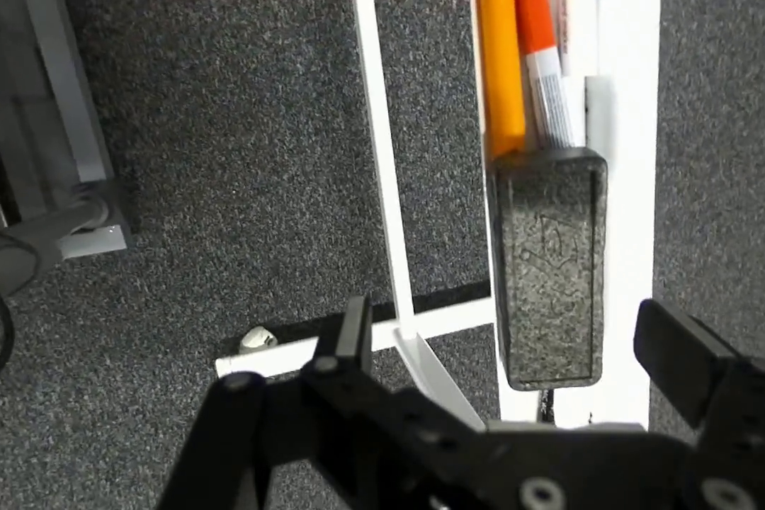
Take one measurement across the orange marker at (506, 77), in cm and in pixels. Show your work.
True size ≈ 1.9 cm
Edge pixels: (482, 79), (522, 76)
Size in pixels = √((522 − 482)² + (79 − 76)²) = 40 px
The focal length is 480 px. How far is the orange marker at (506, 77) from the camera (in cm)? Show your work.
Depth = focal length × true size ÷ size in pixels = 480 × 1.9 ÷ 40 = 22.8 cm
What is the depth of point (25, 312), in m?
0.92
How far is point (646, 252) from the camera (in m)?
0.28
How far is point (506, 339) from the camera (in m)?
0.26
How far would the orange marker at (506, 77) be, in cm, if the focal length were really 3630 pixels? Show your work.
Depth = focal length × true size ÷ size in pixels = 3630 × 1.9 ÷ 40 = 172.4 cm
